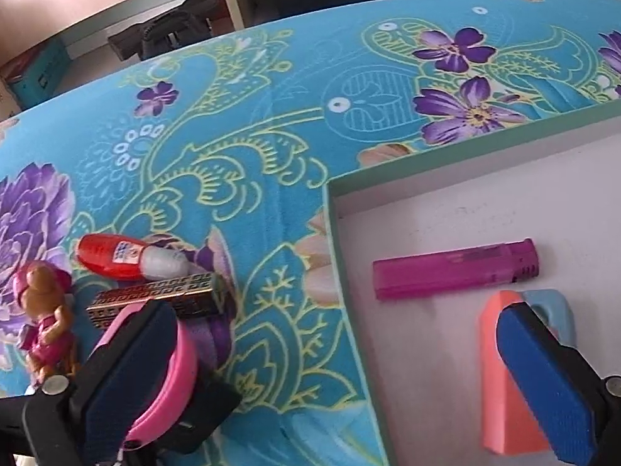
I'm about to grab the pink lighter. How wide is it?
(A) 2.0cm (B) 3.4cm
Answer:
A
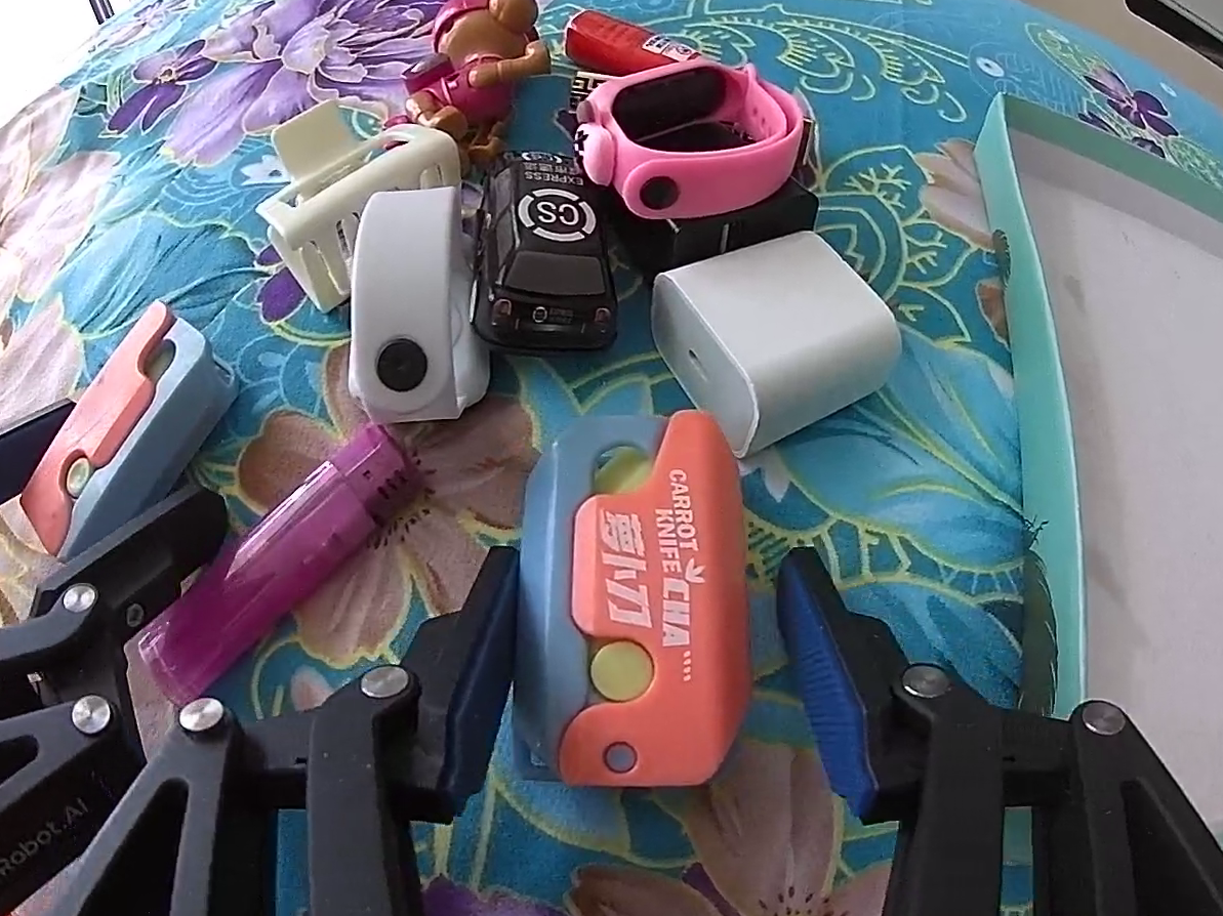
I'm about to grab the white charger cube. How wide is it?
(A) 10.6cm (B) 4.9cm
Answer:
B
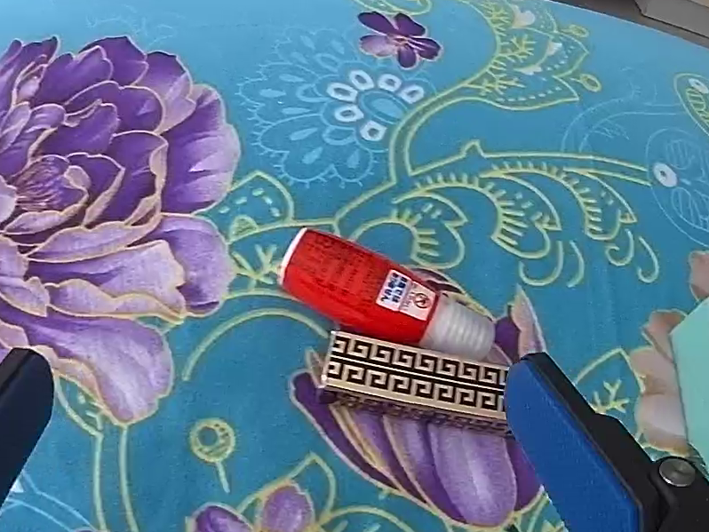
I'm about to grab the red bottle. How wide is it?
(A) 4.3cm (B) 12.6cm (C) 2.5cm (D) 7.4cm
Answer:
C
